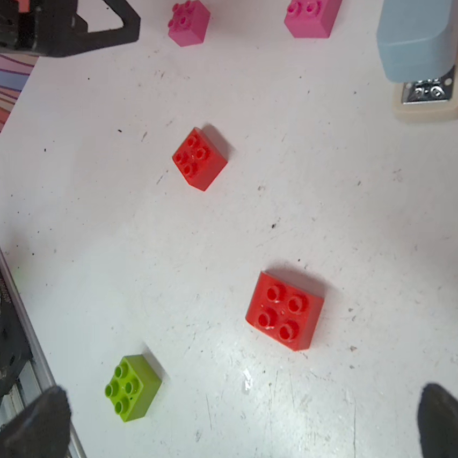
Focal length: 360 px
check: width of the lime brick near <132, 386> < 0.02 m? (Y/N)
N
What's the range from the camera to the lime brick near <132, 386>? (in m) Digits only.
0.270
